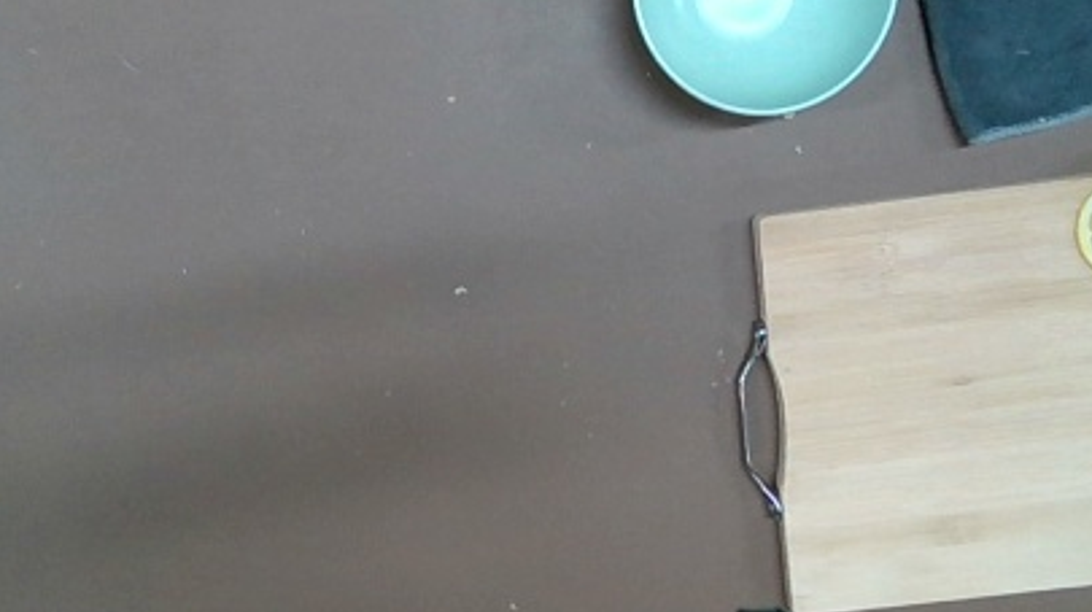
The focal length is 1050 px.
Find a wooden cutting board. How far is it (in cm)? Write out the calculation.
Pixel: (993, 400)
Opposite edges: (1047, 184), (1088, 584)
Apparent size = sqrt((1088 - 1047)^2 + (584 - 184)^2) = 402 px
Actual size: about 23.5 cm
Distance = focal length * actual size / apparent size = 1050 * 23.5 / 402 = 61.4 cm
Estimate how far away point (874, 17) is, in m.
0.530
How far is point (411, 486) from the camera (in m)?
0.611
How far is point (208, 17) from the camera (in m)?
0.578
